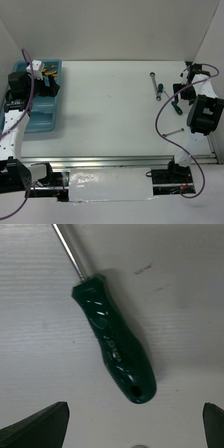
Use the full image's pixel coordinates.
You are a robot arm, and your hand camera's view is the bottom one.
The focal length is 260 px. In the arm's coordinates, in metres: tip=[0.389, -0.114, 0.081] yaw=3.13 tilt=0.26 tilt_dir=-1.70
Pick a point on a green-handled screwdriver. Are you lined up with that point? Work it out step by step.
Green-handled screwdriver: pixel (115, 357)
Spot straight below the gripper: (134, 371)
Gap right in the picture ≈ -0.012 m
Gap up in the picture ≈ 0.010 m
Picture right, in the arm's axes = (cos(yaw), sin(yaw)) = (cos(3.13), sin(3.13)) = (-1.000, 0.012)
Picture up, in the arm's axes = (-sin(yaw), cos(yaw)) = (-0.012, -1.000)
Move = gap right × picture right + gap up × picture up = -0.012 × (-1.000, 0.012) + 0.010 × (-0.012, -1.000) = (0.012, -0.010) m
New position = tip + move = (0.389, -0.114) + (0.012, -0.010) = (0.401, -0.124) m
Distance to move = √(0.012² + (-0.010)²) = 0.016 m
Lined up (within 0.02 m)? 0.016 < 0.02, so yes
